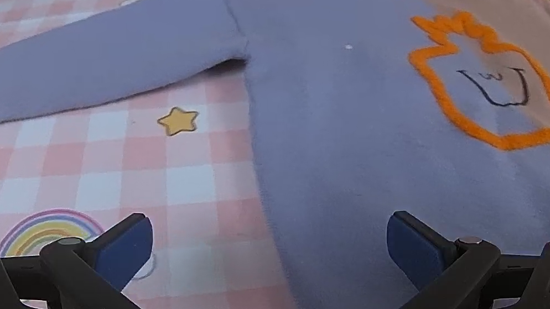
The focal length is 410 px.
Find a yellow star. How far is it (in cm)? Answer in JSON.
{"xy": [176, 119], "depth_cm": 26.0}
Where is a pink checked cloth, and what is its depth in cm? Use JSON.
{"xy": [60, 162], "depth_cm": 22.6}
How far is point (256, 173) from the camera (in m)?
0.223
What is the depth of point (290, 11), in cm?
34.9
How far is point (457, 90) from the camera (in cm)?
28.7
